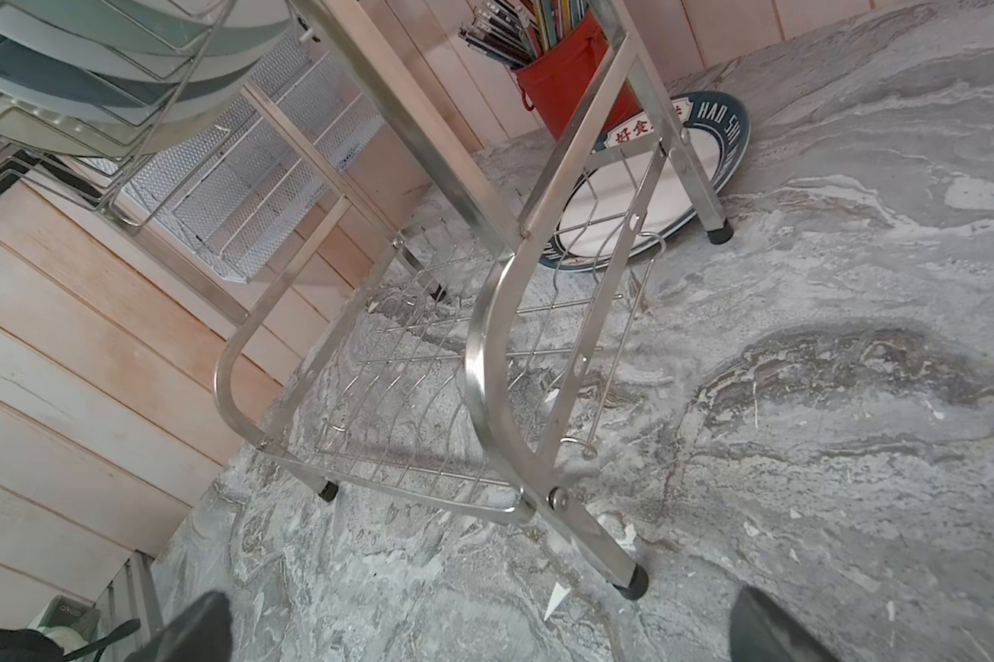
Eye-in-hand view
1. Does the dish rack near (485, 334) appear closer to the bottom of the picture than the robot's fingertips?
No.
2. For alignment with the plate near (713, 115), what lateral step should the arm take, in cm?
Right: 20.3 cm.
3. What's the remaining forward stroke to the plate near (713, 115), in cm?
Around 39.2 cm.
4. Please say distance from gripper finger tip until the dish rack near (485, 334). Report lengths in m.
Around 0.111 m.
